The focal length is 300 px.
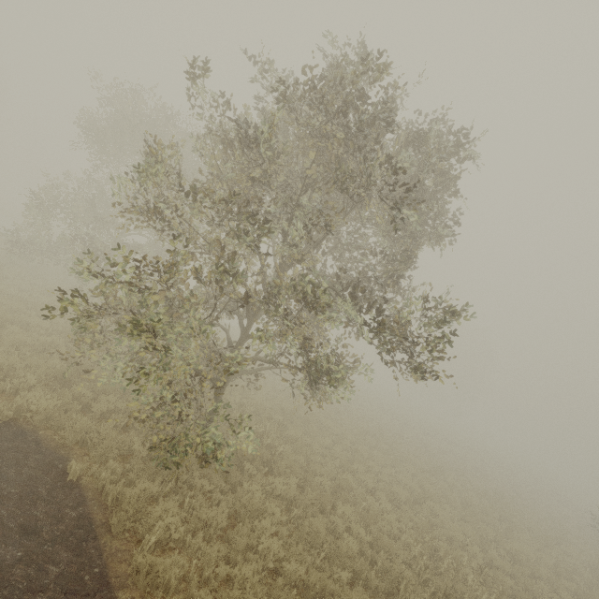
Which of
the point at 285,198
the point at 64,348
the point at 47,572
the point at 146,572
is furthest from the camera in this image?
the point at 64,348

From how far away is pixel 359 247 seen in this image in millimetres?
9500

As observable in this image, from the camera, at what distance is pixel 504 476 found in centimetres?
2698

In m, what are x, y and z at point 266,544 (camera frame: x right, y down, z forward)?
(-0.67, 4.94, 6.04)

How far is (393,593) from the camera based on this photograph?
7.21m

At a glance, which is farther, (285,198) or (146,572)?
(285,198)

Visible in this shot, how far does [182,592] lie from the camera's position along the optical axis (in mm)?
4941

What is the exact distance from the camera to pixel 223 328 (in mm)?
10109

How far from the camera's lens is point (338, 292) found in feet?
24.8

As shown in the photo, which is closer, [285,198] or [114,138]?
[285,198]

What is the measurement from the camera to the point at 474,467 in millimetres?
24047

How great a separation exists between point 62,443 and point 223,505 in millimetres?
3837

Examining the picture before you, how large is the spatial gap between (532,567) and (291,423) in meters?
10.5

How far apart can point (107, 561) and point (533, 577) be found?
14678 millimetres

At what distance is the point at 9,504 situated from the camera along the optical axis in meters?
5.00

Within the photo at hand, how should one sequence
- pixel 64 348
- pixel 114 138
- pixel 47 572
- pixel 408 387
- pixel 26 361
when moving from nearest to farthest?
pixel 47 572, pixel 26 361, pixel 64 348, pixel 114 138, pixel 408 387

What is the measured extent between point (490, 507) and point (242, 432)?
1561 centimetres

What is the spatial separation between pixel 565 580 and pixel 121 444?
1682 cm

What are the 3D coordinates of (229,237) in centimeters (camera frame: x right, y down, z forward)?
(-150, -134, 644)

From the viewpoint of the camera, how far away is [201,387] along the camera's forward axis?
6.85 meters

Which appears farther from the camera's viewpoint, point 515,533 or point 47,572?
point 515,533

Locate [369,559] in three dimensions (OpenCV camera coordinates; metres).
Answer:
(1.79, 6.66, 7.68)

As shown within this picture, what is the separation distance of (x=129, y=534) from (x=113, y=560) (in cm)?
54
